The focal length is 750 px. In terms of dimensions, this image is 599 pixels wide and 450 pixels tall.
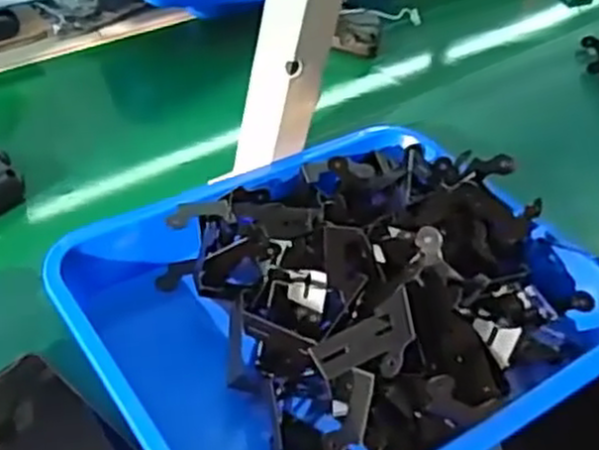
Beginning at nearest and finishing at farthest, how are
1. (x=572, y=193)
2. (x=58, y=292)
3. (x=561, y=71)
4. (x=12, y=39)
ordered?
(x=58, y=292) < (x=12, y=39) < (x=572, y=193) < (x=561, y=71)

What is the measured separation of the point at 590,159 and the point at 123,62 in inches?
20.57

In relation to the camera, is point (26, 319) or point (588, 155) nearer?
point (26, 319)

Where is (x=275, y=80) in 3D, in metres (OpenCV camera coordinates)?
(-0.020, -0.113, 0.580)

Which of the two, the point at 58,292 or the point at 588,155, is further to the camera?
the point at 588,155

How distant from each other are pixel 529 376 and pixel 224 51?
0.499 m

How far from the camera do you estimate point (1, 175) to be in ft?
1.911

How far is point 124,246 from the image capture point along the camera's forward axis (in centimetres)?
54.1

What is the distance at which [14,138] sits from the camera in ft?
3.093

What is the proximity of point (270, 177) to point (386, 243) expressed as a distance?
0.121 meters

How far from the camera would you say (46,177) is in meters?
0.987

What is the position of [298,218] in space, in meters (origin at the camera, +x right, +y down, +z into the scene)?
(-0.003, -0.006, 0.591)

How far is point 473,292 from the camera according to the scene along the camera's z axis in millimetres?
496

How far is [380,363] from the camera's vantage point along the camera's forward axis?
448 millimetres

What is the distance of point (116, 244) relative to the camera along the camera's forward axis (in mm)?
537

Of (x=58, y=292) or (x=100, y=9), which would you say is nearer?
(x=58, y=292)

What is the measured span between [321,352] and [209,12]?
0.520 m

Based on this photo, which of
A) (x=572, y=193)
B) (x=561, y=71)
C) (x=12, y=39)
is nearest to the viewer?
(x=12, y=39)

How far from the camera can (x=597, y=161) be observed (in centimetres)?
86.2

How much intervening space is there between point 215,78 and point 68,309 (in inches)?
18.95

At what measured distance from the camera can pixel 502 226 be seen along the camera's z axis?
58.6 cm

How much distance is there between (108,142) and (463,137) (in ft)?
1.522

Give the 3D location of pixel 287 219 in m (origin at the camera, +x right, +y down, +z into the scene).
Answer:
(-0.011, -0.005, 0.590)
